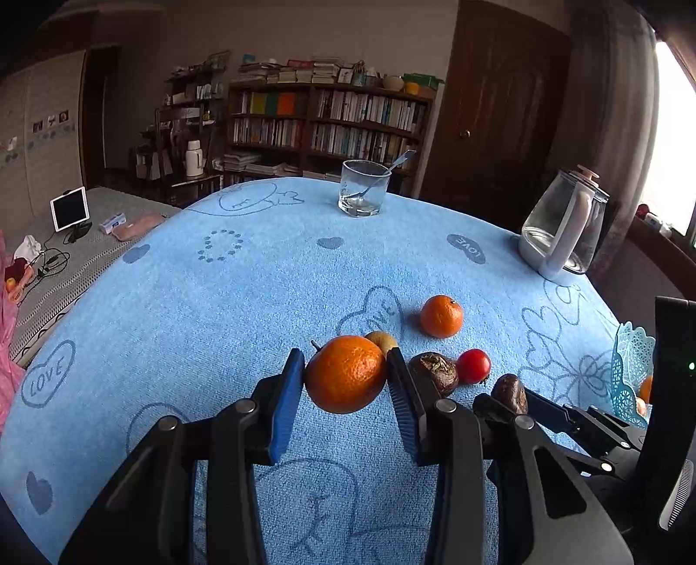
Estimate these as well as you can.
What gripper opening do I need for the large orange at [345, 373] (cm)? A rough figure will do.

Around 4 centimetres.

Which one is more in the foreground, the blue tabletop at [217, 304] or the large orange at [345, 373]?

The large orange.

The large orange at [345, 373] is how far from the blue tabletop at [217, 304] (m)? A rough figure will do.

Around 0.16 metres.

